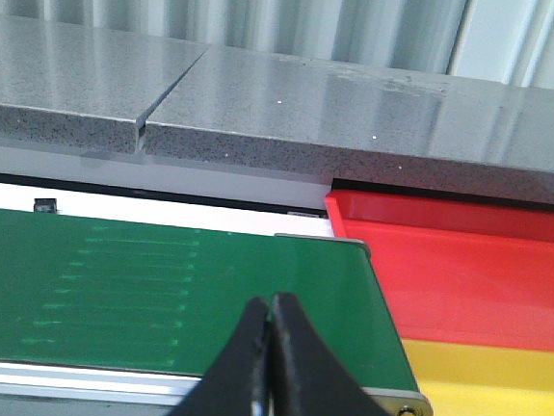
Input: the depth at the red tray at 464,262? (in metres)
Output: Roughly 0.517m
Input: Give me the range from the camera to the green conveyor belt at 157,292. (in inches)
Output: Roughly 11.8in
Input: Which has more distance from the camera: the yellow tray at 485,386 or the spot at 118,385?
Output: The yellow tray at 485,386
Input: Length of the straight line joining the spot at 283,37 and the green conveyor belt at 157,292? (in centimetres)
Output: Roughly 87.5cm
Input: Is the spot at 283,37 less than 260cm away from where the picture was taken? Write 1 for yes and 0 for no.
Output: 1
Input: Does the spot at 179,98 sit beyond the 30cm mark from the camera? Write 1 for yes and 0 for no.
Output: 1
